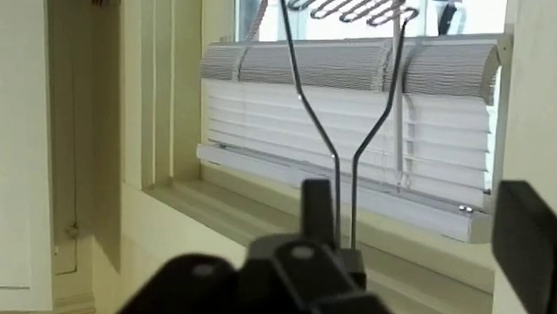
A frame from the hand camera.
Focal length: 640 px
[request] Find the depth of the surface at (529, 303). Measure in centimetres.
[reply] 14.6 centimeters
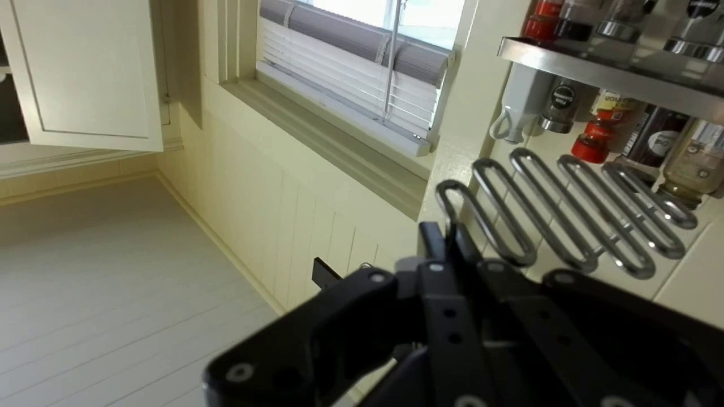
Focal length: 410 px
[request] Find the depth of the metal shelf near (611, 76). Measure in centimetres.
[reply] 47.4 centimeters
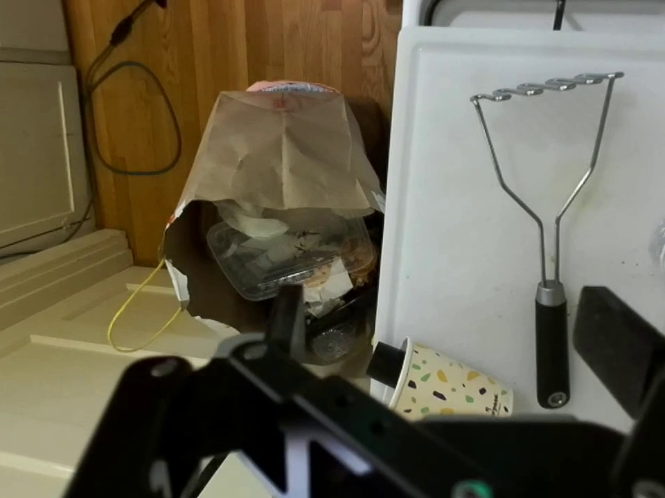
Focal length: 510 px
[request] Find the depth of the white board near (449, 208). Measure in centimetres.
[reply] 47.7 centimeters
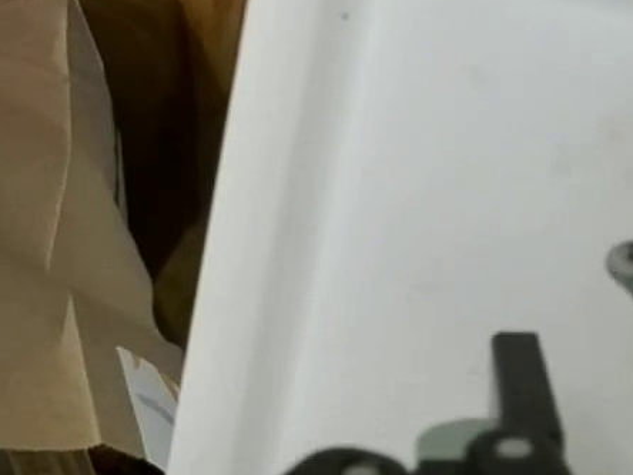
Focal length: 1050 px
[request] Find the depth of the surface at (77, 394). Measure in centimetres.
[reply] 38.8 centimeters
